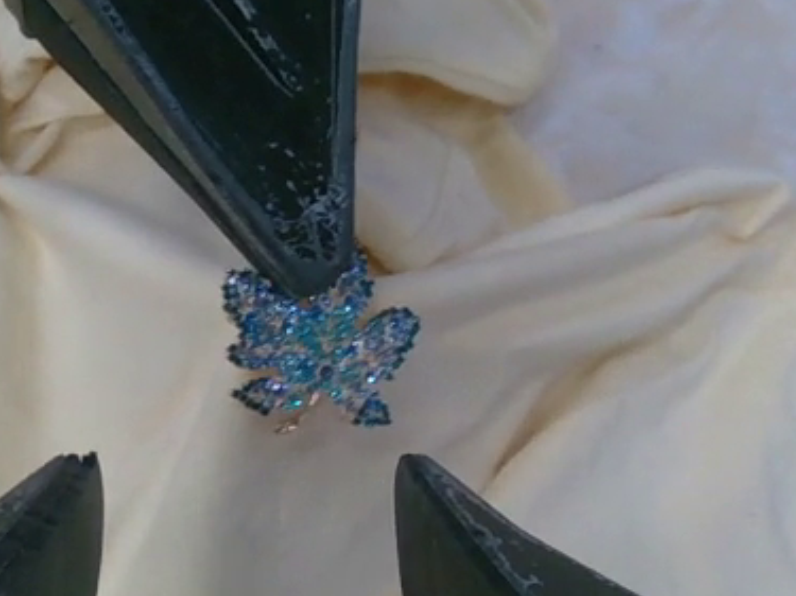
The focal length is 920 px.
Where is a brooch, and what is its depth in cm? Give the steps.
Location: (321, 344)
Endpoints: (227, 350), (417, 334)
Span in the image = √((417 - 227)² + (350 - 334)²) = 191 px
Actual span ≈ 3.8 cm
Depth = focal length · actual span / span in the image = 920 · 3.8 / 191 = 18.3 cm
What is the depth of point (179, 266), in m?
0.245
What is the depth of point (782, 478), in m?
0.259
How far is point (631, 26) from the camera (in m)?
0.317
